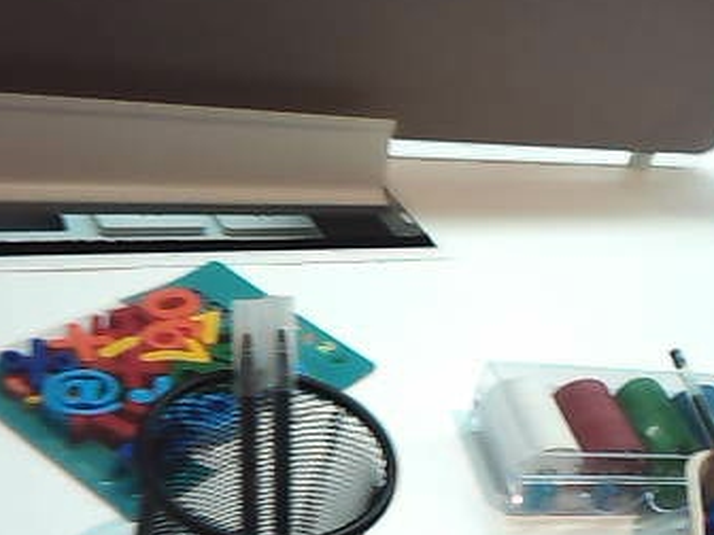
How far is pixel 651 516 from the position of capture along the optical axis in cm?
49.9

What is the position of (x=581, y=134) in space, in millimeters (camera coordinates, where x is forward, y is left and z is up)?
(879, -206, 123)

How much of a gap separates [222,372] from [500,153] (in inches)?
22.41

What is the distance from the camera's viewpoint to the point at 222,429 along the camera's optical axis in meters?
0.372

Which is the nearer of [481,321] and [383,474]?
[383,474]

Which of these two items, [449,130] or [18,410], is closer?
[18,410]

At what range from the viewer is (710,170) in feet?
3.281

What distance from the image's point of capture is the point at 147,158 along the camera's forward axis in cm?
67.5

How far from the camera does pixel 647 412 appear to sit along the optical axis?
519mm

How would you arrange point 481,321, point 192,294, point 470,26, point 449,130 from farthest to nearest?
point 449,130
point 470,26
point 481,321
point 192,294

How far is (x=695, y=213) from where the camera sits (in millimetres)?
890

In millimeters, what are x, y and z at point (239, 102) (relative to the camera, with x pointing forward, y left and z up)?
(723, 83, 118)

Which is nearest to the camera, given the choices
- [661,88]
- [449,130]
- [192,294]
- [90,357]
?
[90,357]

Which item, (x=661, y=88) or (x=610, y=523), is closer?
(x=610, y=523)

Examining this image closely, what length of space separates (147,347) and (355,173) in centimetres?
28.3

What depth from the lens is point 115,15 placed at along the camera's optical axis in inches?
25.65

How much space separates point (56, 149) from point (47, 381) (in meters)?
0.220

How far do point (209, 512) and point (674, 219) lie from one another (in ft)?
2.082

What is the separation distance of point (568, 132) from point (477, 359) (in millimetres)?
354

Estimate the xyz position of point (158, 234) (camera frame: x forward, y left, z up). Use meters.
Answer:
(0.634, 0.123, 0.020)

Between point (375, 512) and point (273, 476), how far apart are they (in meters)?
0.053

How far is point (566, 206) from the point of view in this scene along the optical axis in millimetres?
824

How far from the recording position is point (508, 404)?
1.618 ft
